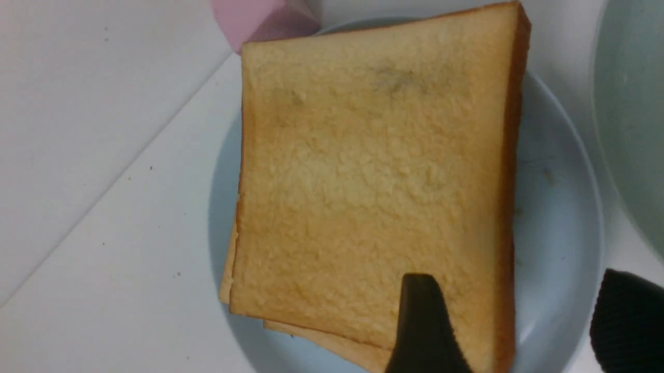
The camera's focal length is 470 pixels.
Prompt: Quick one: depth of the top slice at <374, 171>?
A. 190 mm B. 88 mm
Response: A

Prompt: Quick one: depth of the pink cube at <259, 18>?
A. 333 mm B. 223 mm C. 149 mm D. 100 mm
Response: B

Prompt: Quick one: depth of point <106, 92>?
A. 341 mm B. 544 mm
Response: A

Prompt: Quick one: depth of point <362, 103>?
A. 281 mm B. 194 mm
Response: B

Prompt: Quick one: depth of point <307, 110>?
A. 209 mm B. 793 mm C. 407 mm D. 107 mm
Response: A

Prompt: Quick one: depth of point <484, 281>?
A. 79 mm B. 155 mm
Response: B

